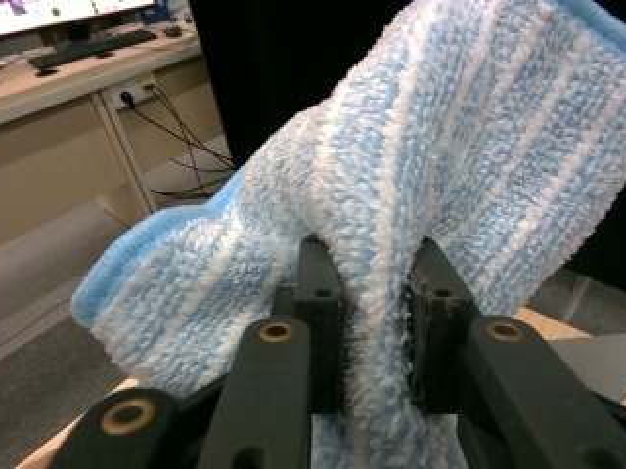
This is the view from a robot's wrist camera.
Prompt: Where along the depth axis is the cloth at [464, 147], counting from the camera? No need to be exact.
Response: 98 mm

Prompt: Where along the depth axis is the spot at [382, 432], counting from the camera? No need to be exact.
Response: 80 mm

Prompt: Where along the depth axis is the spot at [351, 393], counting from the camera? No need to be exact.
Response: 82 mm

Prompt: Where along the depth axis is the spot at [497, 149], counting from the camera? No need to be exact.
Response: 100 mm

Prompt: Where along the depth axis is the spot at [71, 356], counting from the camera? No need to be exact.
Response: 1386 mm

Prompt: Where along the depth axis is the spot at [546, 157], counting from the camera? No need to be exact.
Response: 100 mm

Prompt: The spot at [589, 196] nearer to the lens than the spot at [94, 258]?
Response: yes

